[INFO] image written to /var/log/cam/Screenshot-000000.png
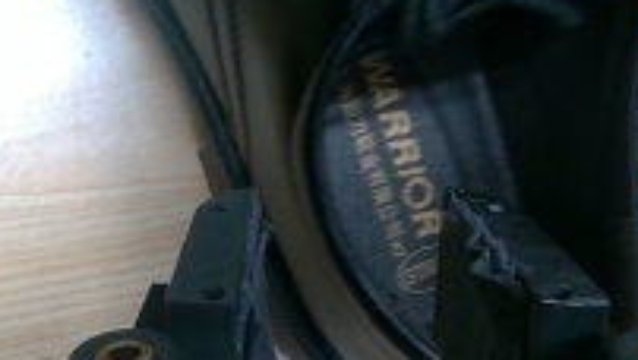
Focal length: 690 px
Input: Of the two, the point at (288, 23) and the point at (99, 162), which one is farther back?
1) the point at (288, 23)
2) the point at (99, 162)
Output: 2) the point at (99, 162)
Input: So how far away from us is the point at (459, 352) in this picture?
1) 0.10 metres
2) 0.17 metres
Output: 1) 0.10 metres
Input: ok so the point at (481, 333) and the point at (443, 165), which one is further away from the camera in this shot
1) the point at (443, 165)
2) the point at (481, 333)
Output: 1) the point at (443, 165)
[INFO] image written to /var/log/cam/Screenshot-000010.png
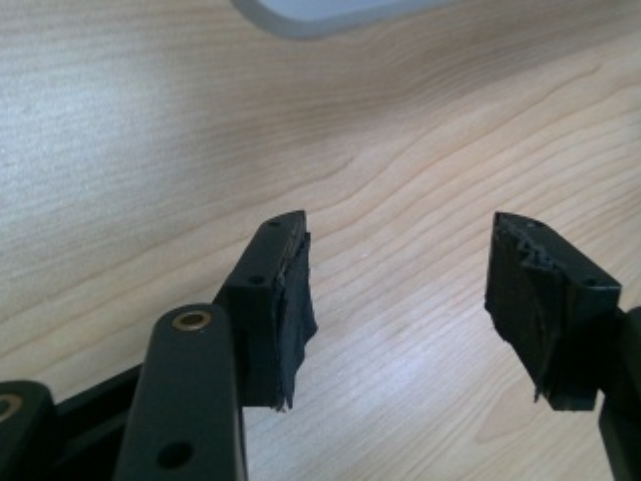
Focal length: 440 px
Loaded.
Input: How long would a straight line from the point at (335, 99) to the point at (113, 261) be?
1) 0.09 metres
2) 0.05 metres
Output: 1) 0.09 metres
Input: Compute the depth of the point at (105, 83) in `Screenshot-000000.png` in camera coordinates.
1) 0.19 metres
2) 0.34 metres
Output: 1) 0.19 metres
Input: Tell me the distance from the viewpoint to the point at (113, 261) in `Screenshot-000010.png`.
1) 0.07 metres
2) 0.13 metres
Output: 2) 0.13 metres
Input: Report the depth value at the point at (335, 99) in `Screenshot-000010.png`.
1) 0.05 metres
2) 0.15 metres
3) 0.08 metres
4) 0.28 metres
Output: 2) 0.15 metres
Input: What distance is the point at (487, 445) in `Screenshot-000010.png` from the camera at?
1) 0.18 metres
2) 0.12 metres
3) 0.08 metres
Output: 1) 0.18 metres
